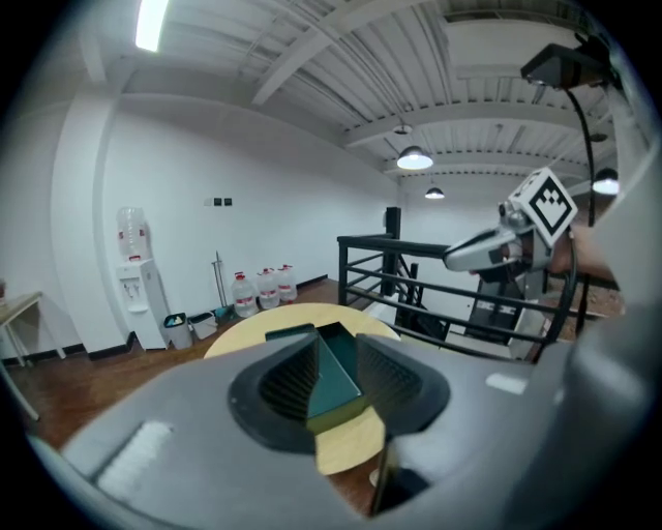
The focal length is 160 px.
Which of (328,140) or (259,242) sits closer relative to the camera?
(259,242)

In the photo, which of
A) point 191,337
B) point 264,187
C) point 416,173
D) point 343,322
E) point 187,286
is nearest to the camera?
point 343,322

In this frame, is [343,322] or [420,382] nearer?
[420,382]

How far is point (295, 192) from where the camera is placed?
2053mm

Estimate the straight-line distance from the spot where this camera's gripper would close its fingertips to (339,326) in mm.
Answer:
342

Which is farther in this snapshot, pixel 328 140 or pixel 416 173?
pixel 416 173

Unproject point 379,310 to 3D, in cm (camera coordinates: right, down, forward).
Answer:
(55.0, 52.1, 165.0)

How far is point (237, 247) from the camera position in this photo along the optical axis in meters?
1.62

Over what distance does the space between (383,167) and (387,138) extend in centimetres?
144.8

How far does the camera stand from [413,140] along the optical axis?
243.7cm

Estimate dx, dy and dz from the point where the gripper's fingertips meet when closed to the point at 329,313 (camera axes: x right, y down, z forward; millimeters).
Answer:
(-10, 147, 497)

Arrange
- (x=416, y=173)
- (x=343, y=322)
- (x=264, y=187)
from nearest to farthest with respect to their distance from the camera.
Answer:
1. (x=343, y=322)
2. (x=264, y=187)
3. (x=416, y=173)

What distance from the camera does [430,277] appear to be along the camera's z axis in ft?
15.84

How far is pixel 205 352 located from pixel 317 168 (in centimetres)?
272.6

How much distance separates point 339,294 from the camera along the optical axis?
117.1cm

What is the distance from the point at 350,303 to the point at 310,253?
56.10 inches

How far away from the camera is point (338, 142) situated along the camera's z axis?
238.5 cm

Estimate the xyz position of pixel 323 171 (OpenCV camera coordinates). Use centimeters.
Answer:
(-10.9, -153.0, 235.0)

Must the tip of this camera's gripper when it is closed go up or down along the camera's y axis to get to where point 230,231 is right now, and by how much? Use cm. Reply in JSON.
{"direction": "up", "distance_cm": 40.8}

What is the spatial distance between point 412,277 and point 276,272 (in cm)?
273.0

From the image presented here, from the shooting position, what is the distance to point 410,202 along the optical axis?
5.24 metres

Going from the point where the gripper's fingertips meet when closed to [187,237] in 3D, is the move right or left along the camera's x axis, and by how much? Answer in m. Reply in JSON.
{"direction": "left", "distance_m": 1.402}

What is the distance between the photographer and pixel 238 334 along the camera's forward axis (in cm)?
44.3

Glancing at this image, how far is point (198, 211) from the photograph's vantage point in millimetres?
1228

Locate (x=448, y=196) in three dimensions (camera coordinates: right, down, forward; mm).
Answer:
(4010, -2281, 4260)

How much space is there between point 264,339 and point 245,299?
1385mm

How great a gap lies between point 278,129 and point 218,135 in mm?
793
